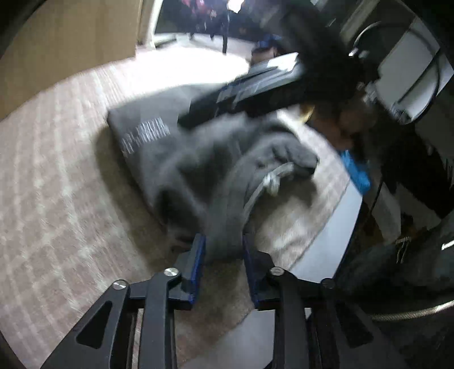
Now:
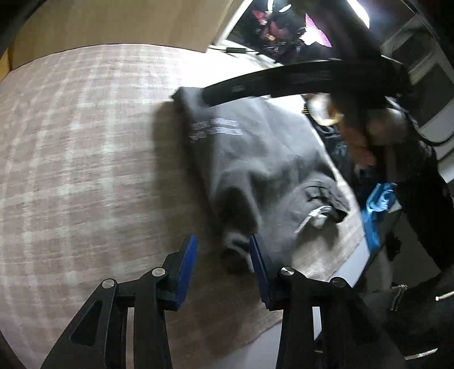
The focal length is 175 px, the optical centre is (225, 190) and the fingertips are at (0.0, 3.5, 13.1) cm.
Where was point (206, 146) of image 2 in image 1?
[137, 158]
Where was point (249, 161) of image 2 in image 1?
[178, 155]
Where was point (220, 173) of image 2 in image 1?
[153, 178]
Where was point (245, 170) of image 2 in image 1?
[175, 167]
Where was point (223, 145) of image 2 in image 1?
[151, 149]
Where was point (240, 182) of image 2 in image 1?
[171, 180]
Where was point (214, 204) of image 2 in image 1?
[153, 209]
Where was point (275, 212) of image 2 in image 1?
[218, 194]
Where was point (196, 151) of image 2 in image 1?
[130, 166]
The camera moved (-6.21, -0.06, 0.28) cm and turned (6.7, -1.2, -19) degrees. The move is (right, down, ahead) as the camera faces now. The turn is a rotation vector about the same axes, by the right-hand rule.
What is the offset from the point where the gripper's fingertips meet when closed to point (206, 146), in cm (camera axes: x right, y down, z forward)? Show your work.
In image 1: (137, 158)
Lens distortion: too large to triangulate
Estimated depth ≈ 17.8 cm
Right of the camera = (x - centre x) * depth / focal length = (206 - 225) * 17.8 / 175 = -1.9 cm
Down from the camera = (y - centre y) * depth / focal length = (146 - 190) * 17.8 / 175 = -4.5 cm
Offset = (right, down, depth) - fingertips = (-1.9, -4.5, 17.8) - (0.0, 3.5, 13.1) = (-1.9, -8.0, 4.7) cm
Between the fingers? no
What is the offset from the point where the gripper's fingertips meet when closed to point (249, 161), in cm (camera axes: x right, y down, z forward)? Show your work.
In image 1: (178, 155)
Lens distortion: small
Corrected for the turn = (178, 155) rotated by (-6.7, 1.2, 19) degrees = (193, 163)
Parallax in x = 193 - 249 = -56 px
Pixels from centre = 193 - 225 = -32 px
Depth = (focal length * move right - pixels from centre * move ahead) / parallax = (175 * (-6.21) - (-32) * 0.28) / (-56) = (-1086.75 - (-8.96)) / (-56) = -1077.79 / (-56) = 19.2 cm
Right of the camera = (x - centre x) * depth / focal length = (249 - 225) * 19.2 / 175 = 2.6 cm
Down from the camera = (y - centre y) * depth / focal length = (161 - 190) * 19.2 / 175 = -3.2 cm
Offset = (right, down, depth) - fingertips = (2.6, -3.2, 19.2) - (0.0, 3.5, 13.1) = (2.6, -6.7, 6.1) cm
Between the fingers? no
